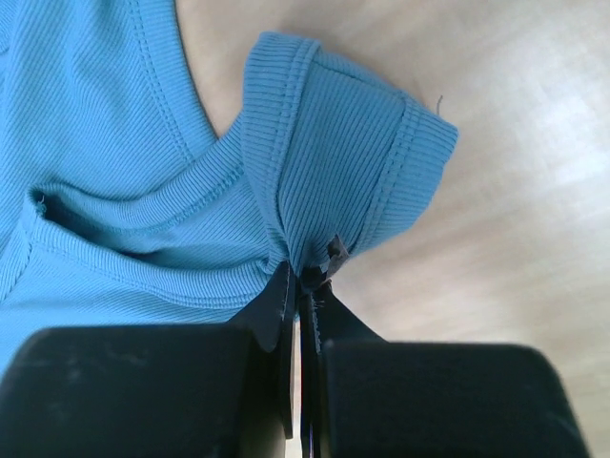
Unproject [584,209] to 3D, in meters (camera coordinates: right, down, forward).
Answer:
(0.097, -0.007, 0.129)

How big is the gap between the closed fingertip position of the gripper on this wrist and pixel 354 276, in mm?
28

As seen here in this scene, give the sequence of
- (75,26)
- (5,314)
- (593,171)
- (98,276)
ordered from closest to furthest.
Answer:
1. (593,171)
2. (75,26)
3. (98,276)
4. (5,314)

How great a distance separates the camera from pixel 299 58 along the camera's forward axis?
0.393 feet

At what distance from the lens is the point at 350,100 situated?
0.12m

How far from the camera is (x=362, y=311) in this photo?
0.557ft

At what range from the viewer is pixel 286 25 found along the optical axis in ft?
0.44

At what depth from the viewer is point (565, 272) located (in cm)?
13.8

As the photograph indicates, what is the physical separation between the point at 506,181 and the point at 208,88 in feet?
0.39

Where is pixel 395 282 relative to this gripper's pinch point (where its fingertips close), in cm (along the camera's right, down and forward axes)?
(4.1, 0.5, 1.0)

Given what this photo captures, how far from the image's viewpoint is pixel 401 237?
151 mm

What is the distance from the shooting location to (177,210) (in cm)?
16.6

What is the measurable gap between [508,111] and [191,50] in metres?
0.12

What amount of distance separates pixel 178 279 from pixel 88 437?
0.509 feet

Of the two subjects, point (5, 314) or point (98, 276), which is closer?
point (98, 276)

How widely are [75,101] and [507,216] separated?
18.6 cm

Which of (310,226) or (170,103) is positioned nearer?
(310,226)

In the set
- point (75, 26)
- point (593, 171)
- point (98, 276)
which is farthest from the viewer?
point (98, 276)

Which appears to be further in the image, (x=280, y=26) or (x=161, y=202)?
(x=161, y=202)

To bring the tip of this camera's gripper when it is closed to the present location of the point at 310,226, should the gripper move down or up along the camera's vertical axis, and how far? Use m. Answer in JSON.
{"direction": "up", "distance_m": 0.019}

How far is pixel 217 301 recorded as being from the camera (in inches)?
6.88

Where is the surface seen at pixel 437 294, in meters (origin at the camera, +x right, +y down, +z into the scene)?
(0.055, 0.028, 0.156)

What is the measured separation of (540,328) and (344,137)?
11.1cm

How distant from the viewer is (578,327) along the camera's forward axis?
0.14 metres

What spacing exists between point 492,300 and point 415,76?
92 mm

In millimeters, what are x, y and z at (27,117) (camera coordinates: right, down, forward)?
(-128, -51, 169)

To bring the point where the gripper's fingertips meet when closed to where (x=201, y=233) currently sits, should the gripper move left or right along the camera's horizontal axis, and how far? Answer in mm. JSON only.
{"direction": "left", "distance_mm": 44}
